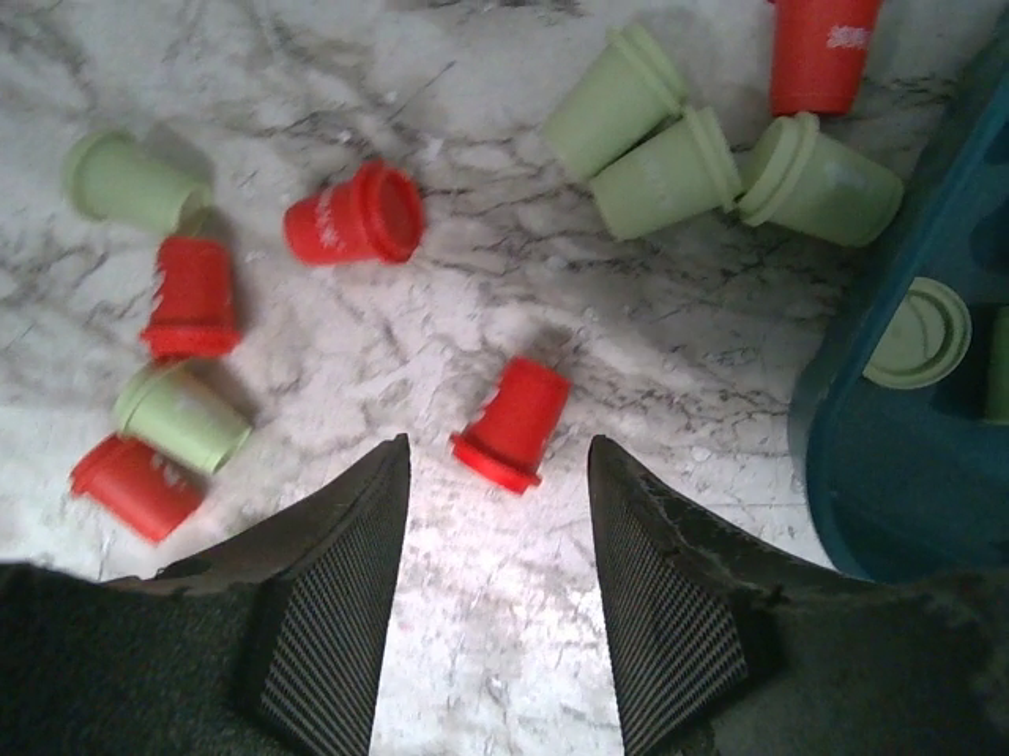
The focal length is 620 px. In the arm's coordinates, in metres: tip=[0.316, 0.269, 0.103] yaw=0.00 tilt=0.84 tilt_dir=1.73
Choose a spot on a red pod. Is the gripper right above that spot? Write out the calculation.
Red pod: at (502, 444)
Where the gripper would land: (523, 424)
Error right in the picture ≈ -0.007 m
Error up in the picture ≈ -0.006 m
Picture right, in the arm's axes = (cos(yaw), sin(yaw)) = (cos(0.00), sin(0.00)) = (1.000, 0.000)
Picture up, in the arm's axes = (-sin(yaw), cos(yaw)) = (0.000, 1.000)
Move = error right × picture right + error up × picture up = -0.007 × (1.000, 0.000) + (-0.006) × (0.000, 1.000) = (-0.007, -0.006) m
New position = tip + move = (0.316, 0.269) + (-0.007, -0.006) = (0.309, 0.263) m
Distance to move = √((-0.007)² + (-0.006)²) = 0.009 m
Lined up (within 0.02 m)? 0.009 < 0.02, so yes
